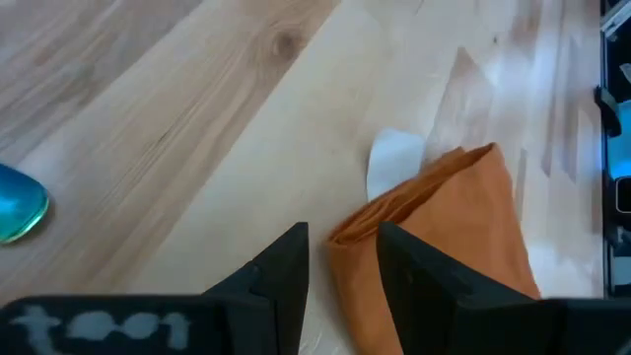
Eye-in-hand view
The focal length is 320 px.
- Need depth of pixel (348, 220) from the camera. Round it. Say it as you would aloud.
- Fourteen centimetres
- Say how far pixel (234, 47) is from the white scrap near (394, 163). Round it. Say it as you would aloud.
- Ten centimetres
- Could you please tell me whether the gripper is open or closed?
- The gripper is open, with a gap between its two black fingers.
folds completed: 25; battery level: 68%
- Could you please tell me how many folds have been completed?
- 25 folds
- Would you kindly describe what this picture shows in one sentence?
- A black gripper is positioned over a light wooden surface with a folded orange-brown cloth, a small white piece beside it, a shiny blue object at the left edge and some dark and blue items at the right edge.
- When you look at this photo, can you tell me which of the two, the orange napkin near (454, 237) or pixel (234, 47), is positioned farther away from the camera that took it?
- The orange napkin near (454, 237)
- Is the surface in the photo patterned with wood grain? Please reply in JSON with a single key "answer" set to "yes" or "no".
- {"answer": "yes"}
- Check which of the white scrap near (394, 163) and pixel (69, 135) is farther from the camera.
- The white scrap near (394, 163)
